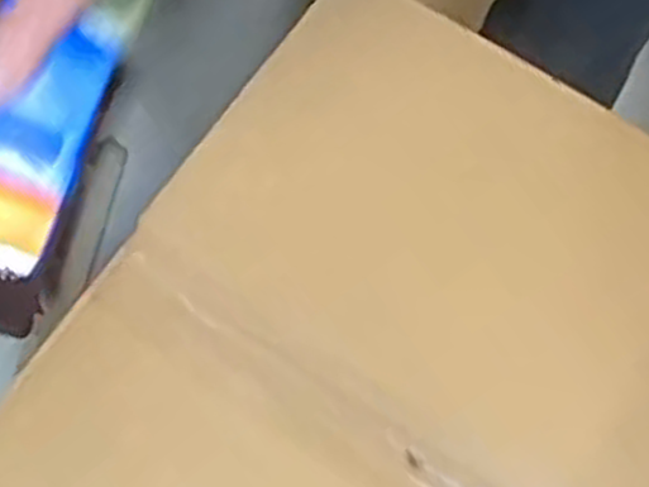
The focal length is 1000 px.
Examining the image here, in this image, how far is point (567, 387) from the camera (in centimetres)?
49.4

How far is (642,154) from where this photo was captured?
1.767 feet

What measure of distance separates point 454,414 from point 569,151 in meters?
0.155

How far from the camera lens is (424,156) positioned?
1.729ft

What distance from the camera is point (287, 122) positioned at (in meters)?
0.508

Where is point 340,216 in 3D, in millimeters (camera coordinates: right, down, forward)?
(8, -14, 511)

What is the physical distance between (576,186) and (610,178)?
0.018 m

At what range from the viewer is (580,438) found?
480 mm

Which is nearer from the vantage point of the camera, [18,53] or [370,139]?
[18,53]

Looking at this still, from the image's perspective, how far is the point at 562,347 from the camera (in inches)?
19.89

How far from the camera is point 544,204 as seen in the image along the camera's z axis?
530 mm

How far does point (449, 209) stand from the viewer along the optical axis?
1.721 ft

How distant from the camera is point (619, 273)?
52.0 cm

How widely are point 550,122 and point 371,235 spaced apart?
4.60 inches

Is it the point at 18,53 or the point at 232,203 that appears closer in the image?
the point at 18,53

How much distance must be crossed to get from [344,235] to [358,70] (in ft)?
0.286

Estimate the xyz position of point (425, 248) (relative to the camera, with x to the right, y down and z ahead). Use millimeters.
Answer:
(51, 2, 517)

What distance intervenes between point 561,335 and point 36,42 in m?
0.288

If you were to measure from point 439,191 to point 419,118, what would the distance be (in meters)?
0.040

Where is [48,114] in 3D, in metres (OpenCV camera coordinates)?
(-0.127, -0.060, 0.455)

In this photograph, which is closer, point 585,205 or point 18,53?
point 18,53
